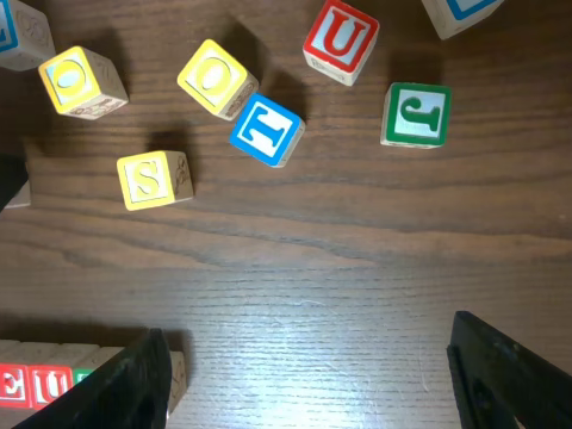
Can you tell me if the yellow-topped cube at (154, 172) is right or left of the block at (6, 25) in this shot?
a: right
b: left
a
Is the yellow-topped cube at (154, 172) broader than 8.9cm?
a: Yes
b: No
b
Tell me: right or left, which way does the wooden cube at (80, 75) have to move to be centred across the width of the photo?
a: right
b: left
a
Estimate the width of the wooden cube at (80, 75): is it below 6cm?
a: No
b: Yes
b
